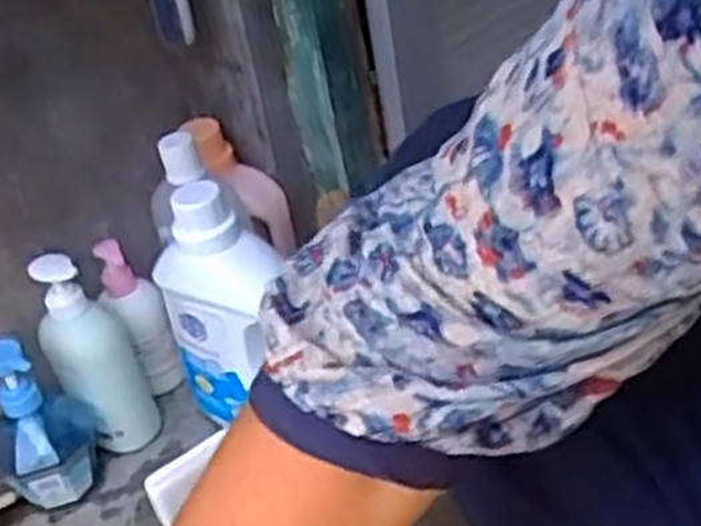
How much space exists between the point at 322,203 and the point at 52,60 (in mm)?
330

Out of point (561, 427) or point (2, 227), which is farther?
point (2, 227)

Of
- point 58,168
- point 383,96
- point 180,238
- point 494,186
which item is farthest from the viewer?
point 383,96

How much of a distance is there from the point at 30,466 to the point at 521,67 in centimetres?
76.1

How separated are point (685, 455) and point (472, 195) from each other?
9.22 inches

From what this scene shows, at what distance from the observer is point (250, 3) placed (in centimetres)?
100.9

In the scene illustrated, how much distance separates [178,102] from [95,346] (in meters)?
0.29

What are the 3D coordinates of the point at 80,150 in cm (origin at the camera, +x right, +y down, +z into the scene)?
(-27.9, -11.7, 102.5)

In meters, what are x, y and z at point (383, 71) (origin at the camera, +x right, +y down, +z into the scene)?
(0.039, -0.223, 1.151)

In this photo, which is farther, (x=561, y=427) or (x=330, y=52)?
(x=330, y=52)

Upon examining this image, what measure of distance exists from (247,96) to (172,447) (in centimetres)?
38.1

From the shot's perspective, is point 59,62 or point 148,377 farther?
point 148,377

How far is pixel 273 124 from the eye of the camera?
1099 mm

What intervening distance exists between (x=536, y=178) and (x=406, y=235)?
55 mm

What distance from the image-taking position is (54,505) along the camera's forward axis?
970 millimetres

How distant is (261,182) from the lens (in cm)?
108.6

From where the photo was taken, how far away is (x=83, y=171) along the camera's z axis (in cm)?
103.8

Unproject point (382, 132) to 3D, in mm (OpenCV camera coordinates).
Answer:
(38, -153, 1162)

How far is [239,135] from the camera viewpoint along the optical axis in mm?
1094

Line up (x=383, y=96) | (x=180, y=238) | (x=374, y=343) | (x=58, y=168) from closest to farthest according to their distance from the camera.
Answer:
1. (x=374, y=343)
2. (x=180, y=238)
3. (x=58, y=168)
4. (x=383, y=96)

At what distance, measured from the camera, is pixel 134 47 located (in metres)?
1.03

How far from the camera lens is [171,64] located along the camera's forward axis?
41.63 inches

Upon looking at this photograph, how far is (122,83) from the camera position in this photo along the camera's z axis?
103.6cm
